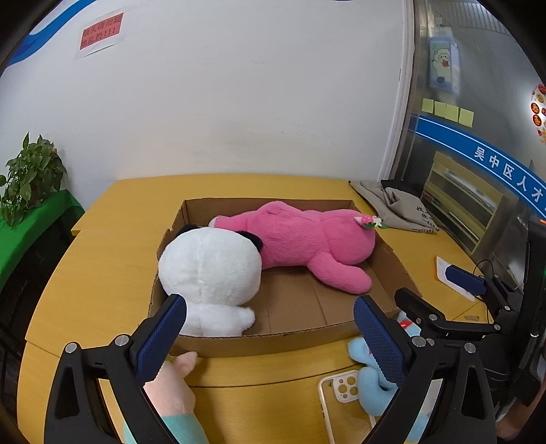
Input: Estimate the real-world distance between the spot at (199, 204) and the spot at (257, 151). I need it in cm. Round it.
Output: About 46 centimeters
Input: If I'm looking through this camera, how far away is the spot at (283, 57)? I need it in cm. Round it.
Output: About 59 centimeters
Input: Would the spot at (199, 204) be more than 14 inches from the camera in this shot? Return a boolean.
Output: True
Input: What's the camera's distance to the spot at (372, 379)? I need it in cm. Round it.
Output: About 22 centimeters
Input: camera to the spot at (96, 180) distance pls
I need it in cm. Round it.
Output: About 73 centimeters
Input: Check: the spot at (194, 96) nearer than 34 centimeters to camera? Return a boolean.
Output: False
